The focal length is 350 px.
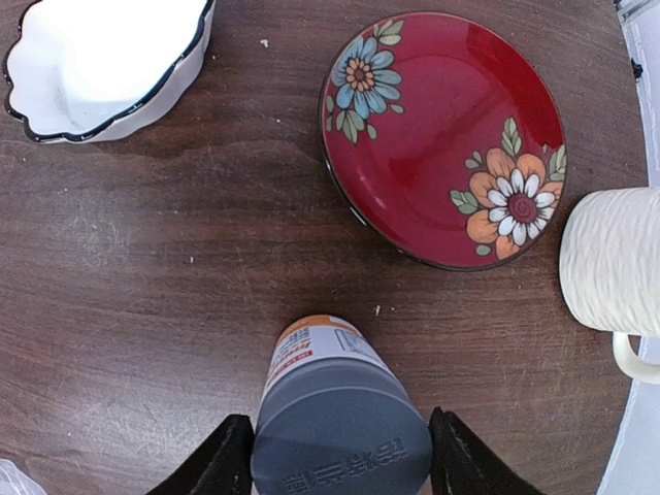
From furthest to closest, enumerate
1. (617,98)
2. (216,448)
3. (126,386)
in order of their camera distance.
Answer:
1. (617,98)
2. (126,386)
3. (216,448)

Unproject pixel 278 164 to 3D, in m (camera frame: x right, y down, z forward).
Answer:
(-0.031, -0.044, 0.188)

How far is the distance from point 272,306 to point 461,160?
13.6 centimetres

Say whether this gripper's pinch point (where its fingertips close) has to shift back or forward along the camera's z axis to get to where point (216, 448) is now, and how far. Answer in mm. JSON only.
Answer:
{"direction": "back", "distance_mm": 21}

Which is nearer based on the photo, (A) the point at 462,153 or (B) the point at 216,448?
(B) the point at 216,448

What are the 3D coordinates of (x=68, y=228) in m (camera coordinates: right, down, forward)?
(-0.165, -0.010, 0.173)

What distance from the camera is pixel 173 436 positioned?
17.9 cm

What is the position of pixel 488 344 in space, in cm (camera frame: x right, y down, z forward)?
(9.6, 6.3, 20.0)

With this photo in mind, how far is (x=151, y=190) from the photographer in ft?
0.589

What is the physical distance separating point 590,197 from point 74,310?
347mm

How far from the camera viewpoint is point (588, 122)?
21.3 cm

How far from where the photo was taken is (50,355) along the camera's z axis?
17.0 centimetres

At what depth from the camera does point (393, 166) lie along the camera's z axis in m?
0.187

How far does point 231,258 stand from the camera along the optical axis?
18.4 centimetres

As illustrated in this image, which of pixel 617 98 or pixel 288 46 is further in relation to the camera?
pixel 617 98

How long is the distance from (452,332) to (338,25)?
8.01 inches

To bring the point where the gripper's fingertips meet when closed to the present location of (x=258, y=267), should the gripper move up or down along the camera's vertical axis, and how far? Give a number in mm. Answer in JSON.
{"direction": "up", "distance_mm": 42}

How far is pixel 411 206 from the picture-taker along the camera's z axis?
0.611 feet

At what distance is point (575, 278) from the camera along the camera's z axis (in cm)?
18.6

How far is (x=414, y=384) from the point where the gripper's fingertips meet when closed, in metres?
0.116

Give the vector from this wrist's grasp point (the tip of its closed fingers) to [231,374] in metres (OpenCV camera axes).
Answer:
(-0.060, 0.019, 0.091)

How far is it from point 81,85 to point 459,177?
24.2cm

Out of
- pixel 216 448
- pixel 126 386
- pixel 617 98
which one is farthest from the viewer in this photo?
pixel 617 98

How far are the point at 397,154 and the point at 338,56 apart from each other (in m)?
0.063

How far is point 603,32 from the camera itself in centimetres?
22.1

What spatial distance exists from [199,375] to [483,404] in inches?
7.04

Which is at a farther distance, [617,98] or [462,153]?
[617,98]
